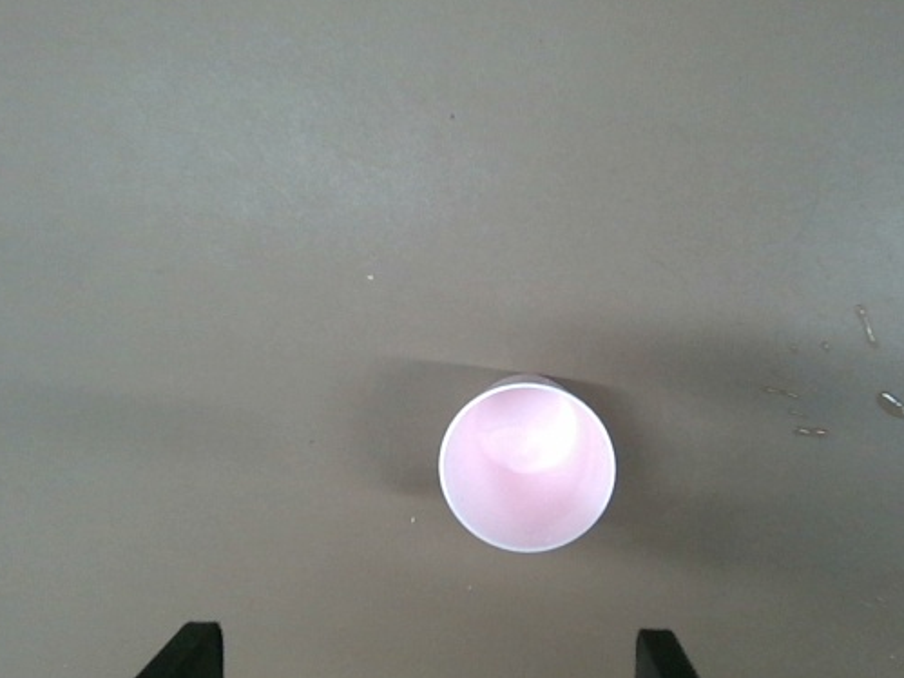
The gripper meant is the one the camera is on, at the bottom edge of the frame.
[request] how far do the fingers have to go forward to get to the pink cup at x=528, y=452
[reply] Approx. 23.0 cm.
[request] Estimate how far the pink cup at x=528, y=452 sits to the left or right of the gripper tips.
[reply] It's 4.0 cm right.
